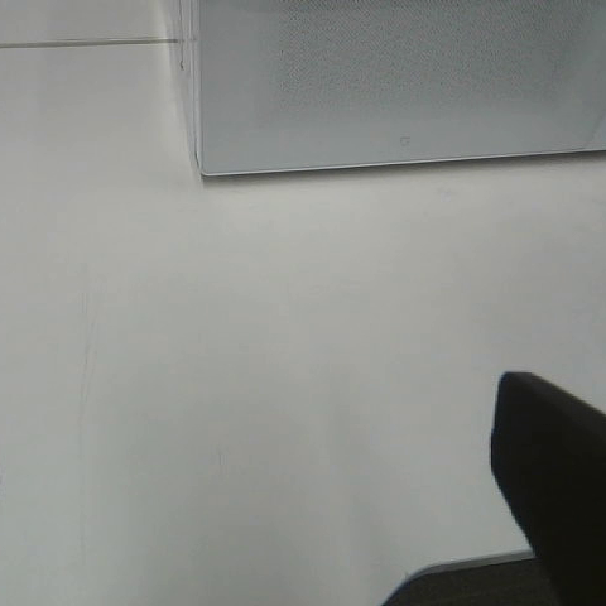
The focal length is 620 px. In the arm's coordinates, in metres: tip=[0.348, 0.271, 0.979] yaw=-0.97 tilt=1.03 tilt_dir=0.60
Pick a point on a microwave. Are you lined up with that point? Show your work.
Microwave: pixel (301, 85)
Going straight down, the gripper lands: below the picture
Error right in the picture ≈ 0.046 m
Error up in the picture ≈ 0.343 m
Picture right, in the arm's axes = (cos(yaw), sin(yaw)) = (cos(-0.97), sin(-0.97)) = (0.565, -0.825)
Picture up, in the arm's axes = (-sin(yaw), cos(yaw)) = (0.825, 0.565)
Move = error right × picture right + error up × picture up = 0.046 × (0.565, -0.825) + 0.343 × (0.825, 0.565) = (0.309, 0.156) m
New position = tip + move = (0.348, 0.271) + (0.309, 0.156) = (0.657, 0.427) m
Length of the move = √(0.309² + 0.156²) = 0.346 m
Lined up (within 0.02 m)? 0.346 ≥ 0.02, so no
